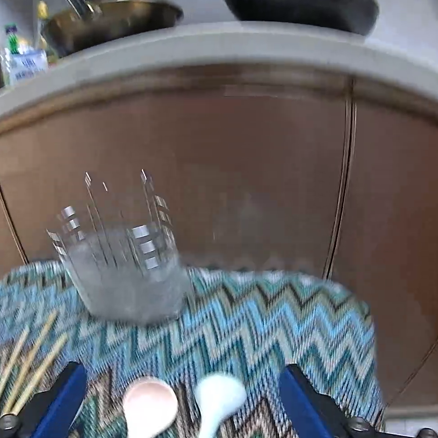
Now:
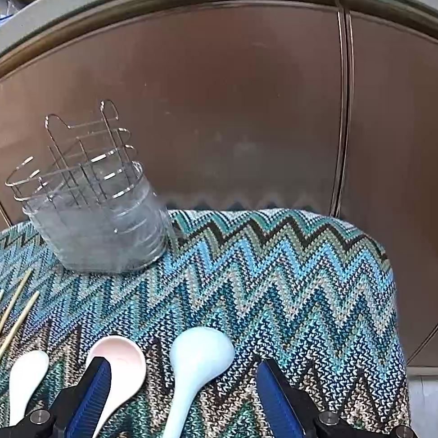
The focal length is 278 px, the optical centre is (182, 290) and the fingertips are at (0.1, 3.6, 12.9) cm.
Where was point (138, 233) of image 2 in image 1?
[163, 291]
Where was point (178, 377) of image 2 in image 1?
[202, 413]
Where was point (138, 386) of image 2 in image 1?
[170, 420]
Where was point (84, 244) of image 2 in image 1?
[113, 295]
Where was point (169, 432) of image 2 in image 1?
out of view
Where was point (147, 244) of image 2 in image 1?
[171, 301]
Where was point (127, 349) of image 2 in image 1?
[159, 390]
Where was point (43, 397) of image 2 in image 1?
[78, 428]
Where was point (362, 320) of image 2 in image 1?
[347, 368]
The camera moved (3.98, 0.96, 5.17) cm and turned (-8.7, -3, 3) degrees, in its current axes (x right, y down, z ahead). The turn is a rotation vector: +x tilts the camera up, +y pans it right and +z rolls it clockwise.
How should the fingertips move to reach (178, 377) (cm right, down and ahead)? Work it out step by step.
Same point in image 1: (202, 413)
Lens distortion: too large to triangulate
Depth: about 19.5 cm
Right of the camera: about -0.4 cm
Down from the camera: about 6.3 cm
Offset = (right, down, depth) - fingertips = (-0.4, 6.3, 19.5) - (0.1, 3.6, 12.9) = (-0.5, 2.7, 6.6) cm
Between the fingers? no
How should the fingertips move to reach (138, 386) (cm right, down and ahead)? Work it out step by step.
Same point in image 1: (170, 420)
Lens distortion: significant, but it mostly cancels in the depth
Without the rotation = (170, 420) rotated by (8.7, 3, -3) degrees = (190, 372)
Disparity in x = 190 - 138 = 52 px
Pixels from centre = 190 - 182 = 8 px
Depth = (focal length * move right - pixels from centre * move ahead) / disparity = (278 * 3.98 - 8 * 5.17) / 52 = (1106.44 - 41.36) / 52 = 1065.08 / 52 = 20.5 cm
Right of the camera: about -3.4 cm
Down from the camera: about 7.4 cm
Offset = (right, down, depth) - fingertips = (-3.4, 7.4, 20.5) - (0.1, 3.6, 12.9) = (-3.5, 3.8, 7.6) cm
Between the fingers? no
